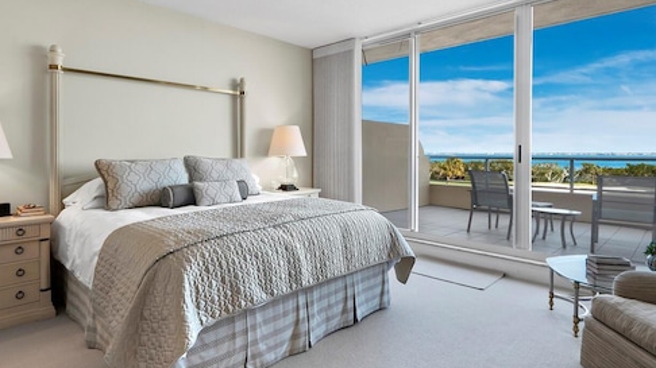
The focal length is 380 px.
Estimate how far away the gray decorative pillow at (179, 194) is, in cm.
313.9
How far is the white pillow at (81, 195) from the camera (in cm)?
307.0
